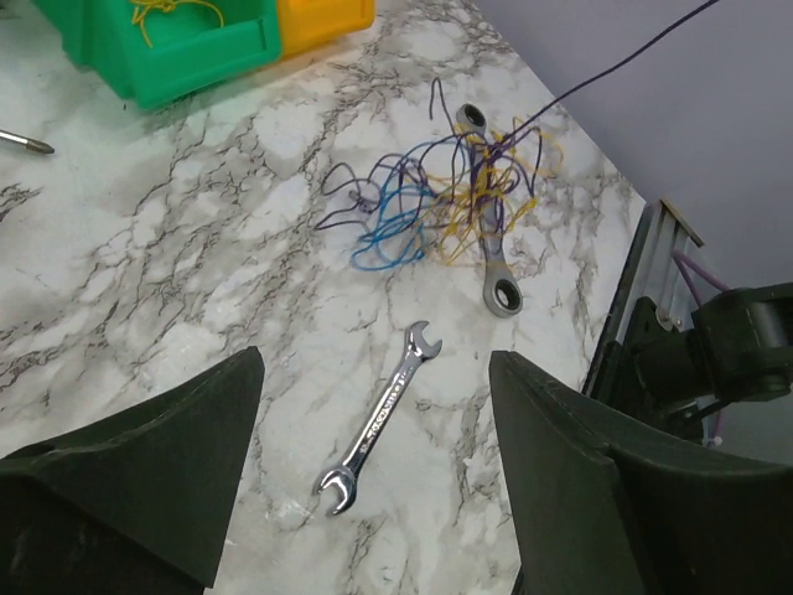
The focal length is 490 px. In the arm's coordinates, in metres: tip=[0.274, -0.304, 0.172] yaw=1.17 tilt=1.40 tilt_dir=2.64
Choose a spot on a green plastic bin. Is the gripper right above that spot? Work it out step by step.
Green plastic bin: pixel (196, 52)
Spot straight below the gripper: (245, 453)
Offset right in the image ~ -0.078 m
Offset up in the image ~ 0.225 m
Image right, in the arm's axes = (cos(yaw), sin(yaw)) = (cos(1.17), sin(1.17)) = (0.390, 0.921)
Image up, in the arm's axes = (-sin(yaw), cos(yaw)) = (-0.921, 0.390)
Move = offset right * image right + offset up * image up = -0.078 * (0.390, 0.921) + 0.225 * (-0.921, 0.390) = (-0.238, 0.016) m
Target = tip + move = (0.274, -0.304) + (-0.238, 0.016) = (0.036, -0.288) m
Distance to move = sqrt((-0.238)**2 + 0.016**2) = 0.239 m
Lined up (within 0.02 m)? 0.239 >= 0.02, so no
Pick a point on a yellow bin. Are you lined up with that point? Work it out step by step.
Yellow bin: pixel (312, 24)
Spot straight below the gripper: (245, 453)
Offset right in the image ~ -0.009 m, after correcting for the viewing angle (in raw pixels, the point is right of the landing spot)
Offset up in the image ~ 0.310 m
Image right, in the arm's axes = (cos(yaw), sin(yaw)) = (cos(1.17), sin(1.17)) = (0.390, 0.921)
Image up, in the arm's axes = (-sin(yaw), cos(yaw)) = (-0.921, 0.390)
Move = offset right * image right + offset up * image up = -0.009 * (0.390, 0.921) + 0.310 * (-0.921, 0.390) = (-0.289, 0.113) m
Target = tip + move = (0.274, -0.304) + (-0.289, 0.113) = (-0.015, -0.191) m
Distance to move = sqrt((-0.289)**2 + 0.113**2) = 0.310 m
Lined up (within 0.02 m)? 0.310 >= 0.02, so no
